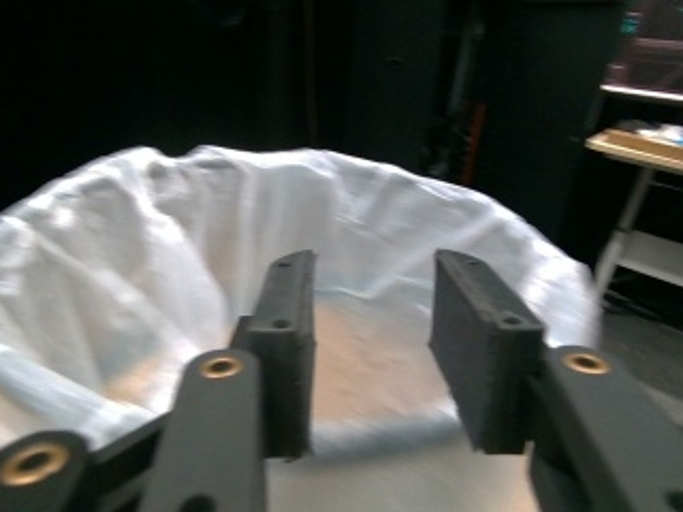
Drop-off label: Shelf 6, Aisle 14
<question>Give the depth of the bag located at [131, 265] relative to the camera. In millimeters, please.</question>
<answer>249 mm</answer>
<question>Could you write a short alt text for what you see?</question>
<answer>Dark gripper fingers held open in front of a bin lined with translucent white plastic, in a dim room.</answer>
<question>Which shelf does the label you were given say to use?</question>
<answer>The label says to use shelf 6.</answer>
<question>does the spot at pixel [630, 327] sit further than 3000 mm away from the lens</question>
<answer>No</answer>
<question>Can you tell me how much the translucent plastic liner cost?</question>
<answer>No, I can't tell what it cost from this photo.</answer>
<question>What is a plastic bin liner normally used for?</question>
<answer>It's normally used to keep a bin clean and make its contents easy to remove.</answer>
